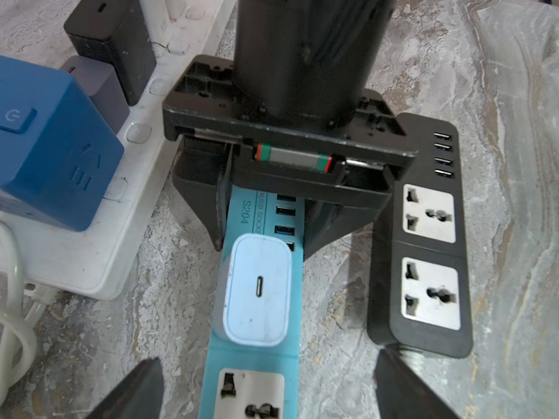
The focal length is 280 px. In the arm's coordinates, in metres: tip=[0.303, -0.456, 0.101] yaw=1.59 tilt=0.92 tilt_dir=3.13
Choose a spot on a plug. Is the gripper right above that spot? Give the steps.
Plug: at (256, 290)
Spot straight below the gripper: (265, 362)
Error right in the picture ≈ -0.004 m
Error up in the picture ≈ 0.028 m
Picture right, in the arm's axes = (cos(yaw), sin(yaw)) = (cos(1.59), sin(1.59)) = (-0.019, 1.000)
Picture up, in the arm's axes = (-sin(yaw), cos(yaw)) = (-1.000, -0.019)
Move = error right × picture right + error up × picture up = -0.004 × (-0.019, 1.000) + 0.028 × (-1.000, -0.019) = (-0.028, -0.005) m
New position = tip + move = (0.303, -0.456) + (-0.028, -0.005) = (0.275, -0.461) m
Length of the move = √((-0.028)² + (-0.005)²) = 0.028 m
Lined up (within 0.02 m)? 0.028 ≥ 0.02, so no
